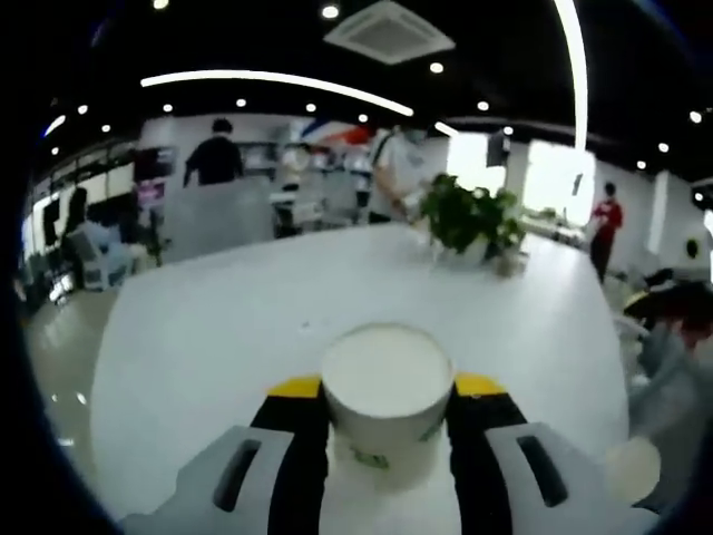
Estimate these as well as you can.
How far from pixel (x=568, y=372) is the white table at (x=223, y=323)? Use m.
roughly 0.661 m
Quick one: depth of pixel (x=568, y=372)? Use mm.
Approximately 309 mm.
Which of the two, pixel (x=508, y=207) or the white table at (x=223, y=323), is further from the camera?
Pixel (x=508, y=207) is farther.
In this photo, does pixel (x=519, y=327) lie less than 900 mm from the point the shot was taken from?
Yes
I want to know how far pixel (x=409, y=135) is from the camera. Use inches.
Depth: 53.1 in.
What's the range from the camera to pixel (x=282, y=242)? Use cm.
Close to 89.0 cm.
